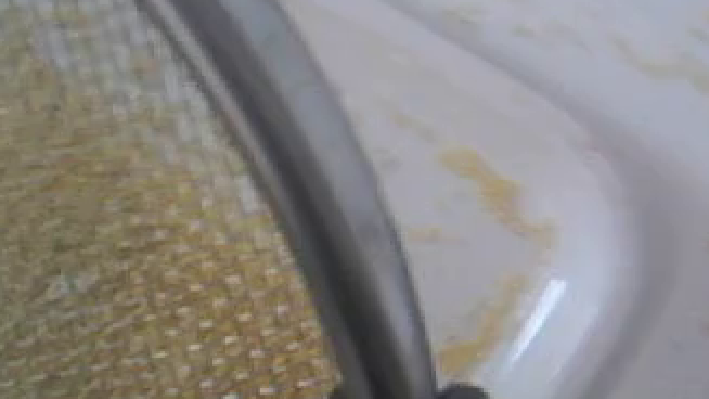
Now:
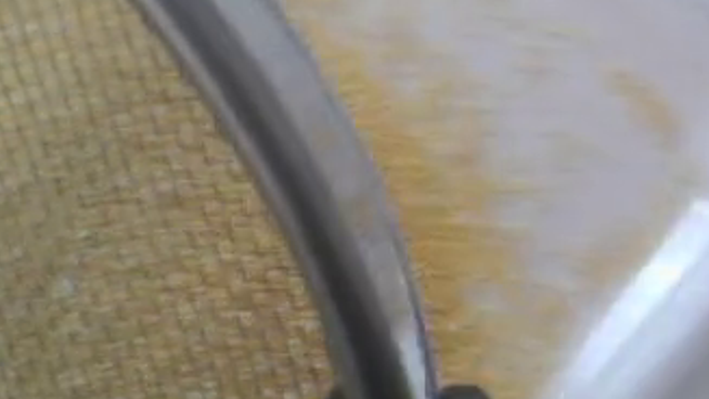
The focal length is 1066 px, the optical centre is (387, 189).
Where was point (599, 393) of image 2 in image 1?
out of view
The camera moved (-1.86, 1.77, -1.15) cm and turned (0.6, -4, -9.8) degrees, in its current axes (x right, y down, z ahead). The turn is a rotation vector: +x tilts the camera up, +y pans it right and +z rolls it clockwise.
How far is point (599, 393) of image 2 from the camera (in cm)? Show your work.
Match in image 1: out of view, so can't triangulate
Depth ≈ 22.0 cm
